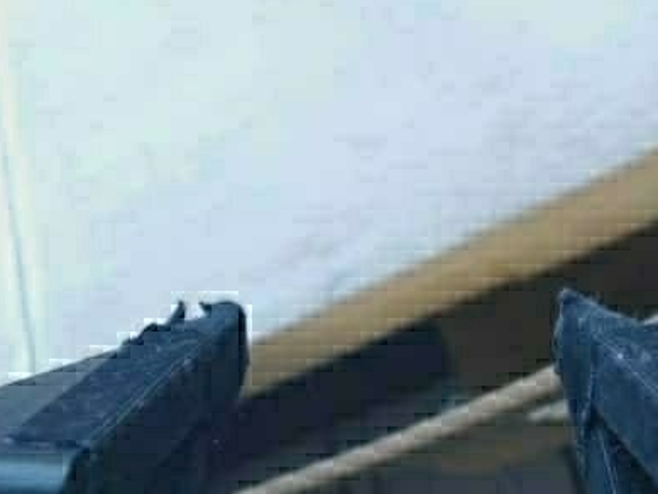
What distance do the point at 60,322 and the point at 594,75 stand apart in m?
0.36

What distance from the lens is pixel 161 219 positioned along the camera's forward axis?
0.67 m

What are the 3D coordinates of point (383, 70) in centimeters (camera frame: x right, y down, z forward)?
(3.1, -10.0, 61.6)

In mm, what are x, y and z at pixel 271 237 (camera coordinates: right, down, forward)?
(-32, -5, 625)

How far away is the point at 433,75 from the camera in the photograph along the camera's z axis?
23.47 inches

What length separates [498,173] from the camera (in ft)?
1.83

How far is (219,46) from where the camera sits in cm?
68.7

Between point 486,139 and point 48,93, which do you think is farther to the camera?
point 48,93

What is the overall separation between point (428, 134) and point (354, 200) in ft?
0.18

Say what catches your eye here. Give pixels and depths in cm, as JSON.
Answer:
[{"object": "table", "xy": [438, 87], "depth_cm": 59.2}]

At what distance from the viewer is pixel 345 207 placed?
60.3cm

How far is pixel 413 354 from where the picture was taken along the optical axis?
53.40 inches

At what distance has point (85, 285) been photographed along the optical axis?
690 mm

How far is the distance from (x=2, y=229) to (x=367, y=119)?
278 mm

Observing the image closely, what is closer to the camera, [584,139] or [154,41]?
[584,139]

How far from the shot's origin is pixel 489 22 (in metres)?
0.59

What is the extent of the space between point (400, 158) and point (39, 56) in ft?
1.01
